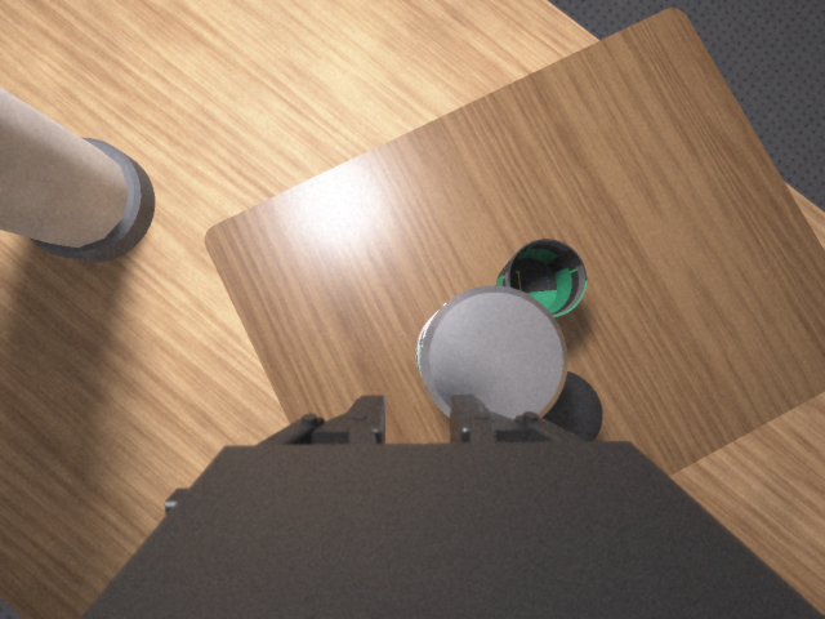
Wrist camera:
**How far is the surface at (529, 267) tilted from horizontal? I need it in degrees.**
0°

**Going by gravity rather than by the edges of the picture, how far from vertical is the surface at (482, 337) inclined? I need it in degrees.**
90°

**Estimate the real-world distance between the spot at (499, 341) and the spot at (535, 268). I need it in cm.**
13 cm

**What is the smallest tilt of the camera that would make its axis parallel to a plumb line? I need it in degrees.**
5°

